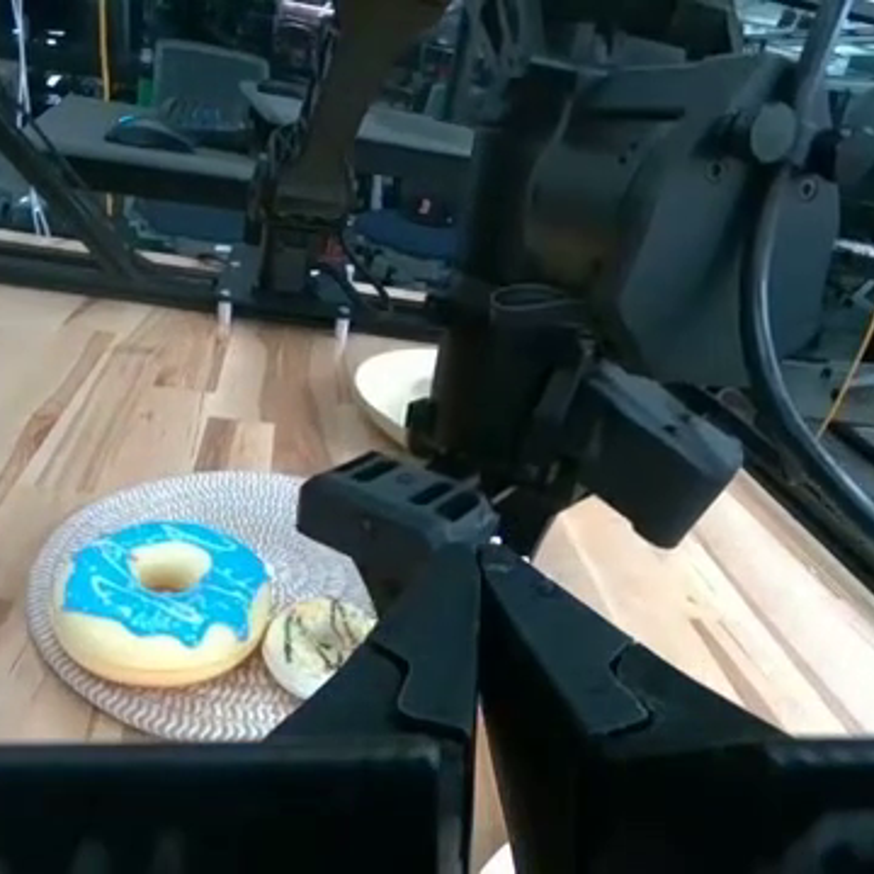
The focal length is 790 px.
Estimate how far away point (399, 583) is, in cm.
23.1
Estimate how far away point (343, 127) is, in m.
0.588
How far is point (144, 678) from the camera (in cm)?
28.8
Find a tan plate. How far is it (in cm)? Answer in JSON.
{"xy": [396, 372], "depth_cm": 62.3}
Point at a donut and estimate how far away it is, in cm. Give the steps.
Pixel: (163, 583)
Edge pixels: (54, 604), (270, 604)
Apparent size = 270 - 54 = 216 px
True size: about 8.1 cm
Distance = focal length * true size / apparent size = 790 * 8.1 / 216 = 29.6 cm
